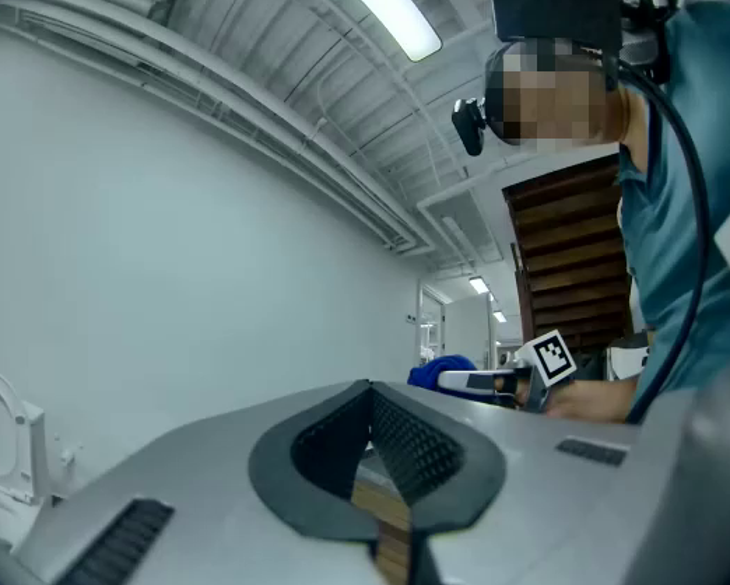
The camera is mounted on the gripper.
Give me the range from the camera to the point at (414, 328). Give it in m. Around 2.66 metres.
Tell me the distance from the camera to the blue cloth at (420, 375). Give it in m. Around 0.28 metres.
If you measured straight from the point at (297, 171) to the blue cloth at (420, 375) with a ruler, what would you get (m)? Around 1.70 metres.
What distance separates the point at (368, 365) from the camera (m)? Around 1.94 metres.
